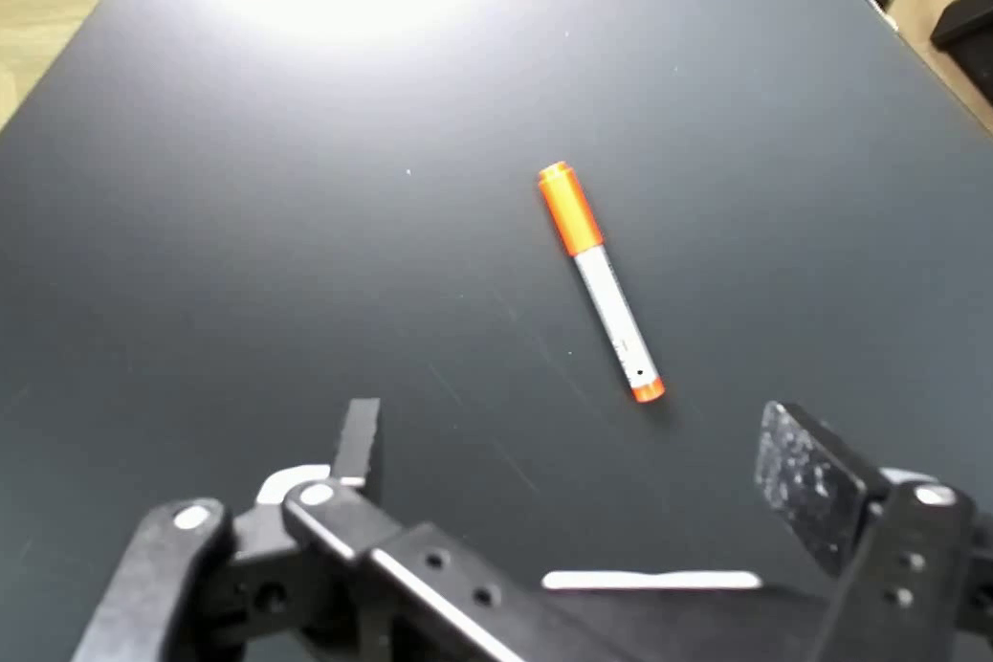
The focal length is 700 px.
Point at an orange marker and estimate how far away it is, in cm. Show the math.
Location: (615, 311)
Edges: (550, 165), (651, 401)
Apparent size = sqrt((651 - 550)^2 + (401 - 165)^2) = 257 px
True size: about 14.1 cm
Distance from the camera = focal length * true size / apparent size = 700 * 14.1 / 257 = 38.4 cm
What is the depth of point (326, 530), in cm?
10.5
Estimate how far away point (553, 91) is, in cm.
38.4
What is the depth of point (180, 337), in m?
0.444
